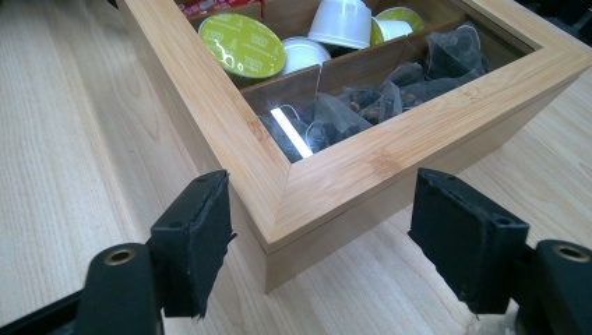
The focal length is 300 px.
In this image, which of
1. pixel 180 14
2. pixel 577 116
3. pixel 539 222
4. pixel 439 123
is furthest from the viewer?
pixel 577 116

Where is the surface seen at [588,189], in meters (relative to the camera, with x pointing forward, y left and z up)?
(0.238, -0.231, -0.017)

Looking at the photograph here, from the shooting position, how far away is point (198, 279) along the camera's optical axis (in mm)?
67

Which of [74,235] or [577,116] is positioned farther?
[577,116]

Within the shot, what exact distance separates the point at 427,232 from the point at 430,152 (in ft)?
0.18

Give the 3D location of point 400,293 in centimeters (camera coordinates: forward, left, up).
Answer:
(17.9, -6.2, -7.5)

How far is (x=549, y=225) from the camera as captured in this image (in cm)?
21.5

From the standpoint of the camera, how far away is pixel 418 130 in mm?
139

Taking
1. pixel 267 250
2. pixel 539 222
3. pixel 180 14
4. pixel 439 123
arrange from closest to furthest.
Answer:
pixel 267 250 < pixel 439 123 < pixel 180 14 < pixel 539 222

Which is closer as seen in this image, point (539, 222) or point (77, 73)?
point (539, 222)

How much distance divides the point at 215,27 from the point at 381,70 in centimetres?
10.8

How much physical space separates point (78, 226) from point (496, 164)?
300 mm

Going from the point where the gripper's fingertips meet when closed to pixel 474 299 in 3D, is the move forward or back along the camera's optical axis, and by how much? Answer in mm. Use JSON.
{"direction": "back", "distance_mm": 40}

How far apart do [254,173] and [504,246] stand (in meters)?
0.08

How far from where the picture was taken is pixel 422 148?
0.13 m

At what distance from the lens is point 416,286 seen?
0.18m

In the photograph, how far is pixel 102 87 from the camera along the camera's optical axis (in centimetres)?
24.3

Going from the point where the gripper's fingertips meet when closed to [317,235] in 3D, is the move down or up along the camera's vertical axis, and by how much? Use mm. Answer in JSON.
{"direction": "down", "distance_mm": 23}

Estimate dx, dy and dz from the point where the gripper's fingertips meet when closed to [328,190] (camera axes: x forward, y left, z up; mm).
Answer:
(7, -4, -3)

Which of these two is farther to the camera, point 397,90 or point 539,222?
point 539,222

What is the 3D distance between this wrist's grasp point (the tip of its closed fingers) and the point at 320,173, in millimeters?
11

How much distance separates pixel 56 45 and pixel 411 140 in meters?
0.30

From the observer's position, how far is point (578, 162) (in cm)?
25.2

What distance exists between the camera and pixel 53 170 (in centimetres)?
19.9

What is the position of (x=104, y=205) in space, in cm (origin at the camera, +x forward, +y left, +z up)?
(18.9, 12.0, -2.4)

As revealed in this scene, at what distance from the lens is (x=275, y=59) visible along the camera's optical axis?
0.18 metres

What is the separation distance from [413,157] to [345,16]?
0.406 feet
